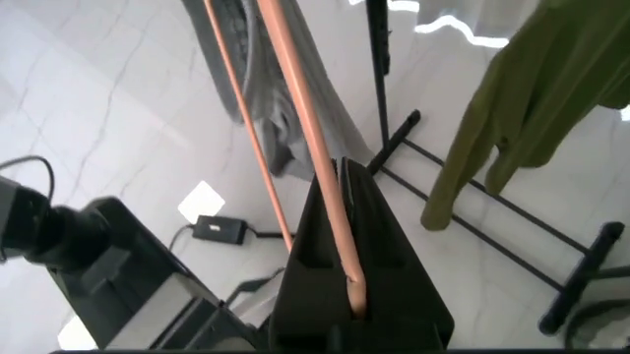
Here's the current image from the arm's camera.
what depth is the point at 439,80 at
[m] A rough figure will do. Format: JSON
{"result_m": 1.31}
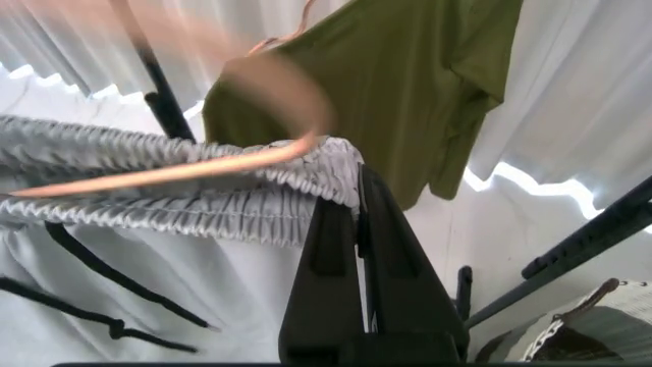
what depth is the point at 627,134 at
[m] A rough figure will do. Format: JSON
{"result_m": 1.04}
